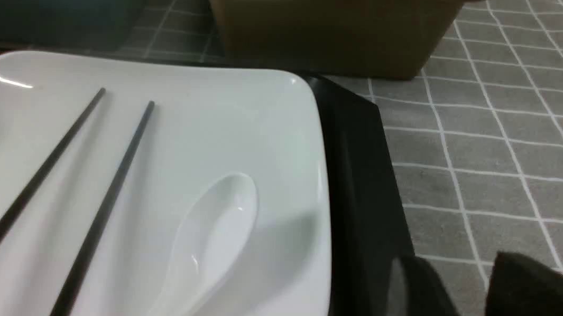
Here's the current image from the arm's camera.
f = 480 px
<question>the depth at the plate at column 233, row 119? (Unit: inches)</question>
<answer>13.2 in.</answer>
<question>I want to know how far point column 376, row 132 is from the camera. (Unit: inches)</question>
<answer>11.9 in.</answer>
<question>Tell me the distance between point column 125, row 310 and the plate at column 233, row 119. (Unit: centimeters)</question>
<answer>15.3 cm.</answer>
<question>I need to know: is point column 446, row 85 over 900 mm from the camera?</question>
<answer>No.</answer>
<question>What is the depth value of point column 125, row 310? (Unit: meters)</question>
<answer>0.224 m.</answer>
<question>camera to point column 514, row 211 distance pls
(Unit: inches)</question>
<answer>11.8 in.</answer>
